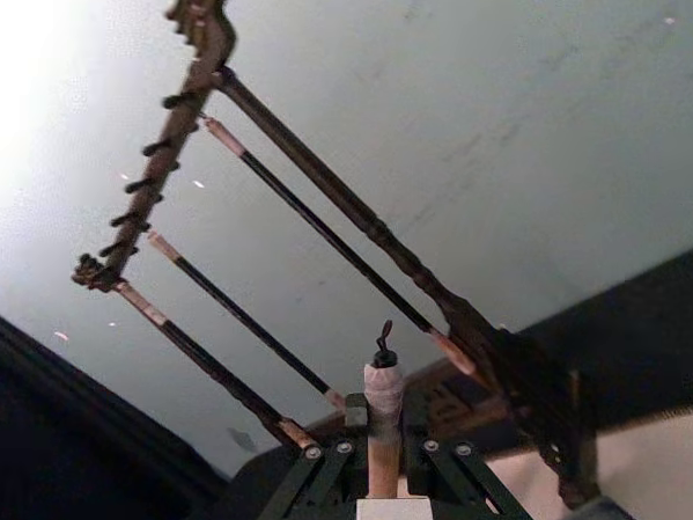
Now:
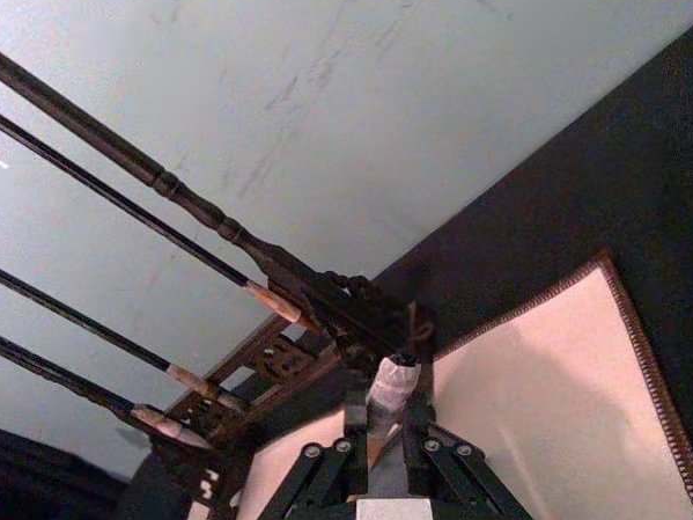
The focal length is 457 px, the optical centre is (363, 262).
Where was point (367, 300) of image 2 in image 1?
[534, 362]
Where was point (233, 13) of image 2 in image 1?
[432, 74]
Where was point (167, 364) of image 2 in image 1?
[326, 388]
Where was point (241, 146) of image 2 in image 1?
[410, 192]
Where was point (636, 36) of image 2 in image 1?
out of view
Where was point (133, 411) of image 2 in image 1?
[281, 423]
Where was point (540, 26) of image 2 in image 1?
out of view
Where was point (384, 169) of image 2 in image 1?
[549, 229]
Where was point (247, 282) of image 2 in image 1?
[430, 328]
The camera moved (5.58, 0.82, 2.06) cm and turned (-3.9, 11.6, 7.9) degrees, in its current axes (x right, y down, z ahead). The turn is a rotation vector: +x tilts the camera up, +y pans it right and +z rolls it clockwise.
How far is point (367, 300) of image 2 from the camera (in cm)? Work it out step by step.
Same point in image 1: (534, 362)
Lens distortion: small
Corrected for the turn = (534, 362) rotated by (3.9, -11.6, -7.9) degrees = (443, 309)
Parallax in x = 443 − 367 = 76 px
Pixels from centre = 443 − 363 = 80 px
Depth = (focal length × move right − pixels from centre × move ahead) / parallax = (457 × 5.58 − 80 × 2.06) / 76 = (2550.06 − 164.8) / 76 = 2385.26 / 76 = 31.4 cm
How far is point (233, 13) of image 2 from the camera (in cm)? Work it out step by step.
Same point in image 1: (432, 74)
Lens distortion: small
Corrected for the turn = (432, 74) rotated by (3.9, -11.6, -7.9) degrees = (311, 36)
Parallax in x = 311 − 233 = 78 px
Pixels from centre = 311 − 363 = -52 px
Depth = (focal length × move right − pixels from centre × move ahead) / parallax = (457 × 5.58 − (-52) × 2.06) / 78 = (2550.06 − (-107.12)) / 78 = 2657.18 / 78 = 34.1 cm
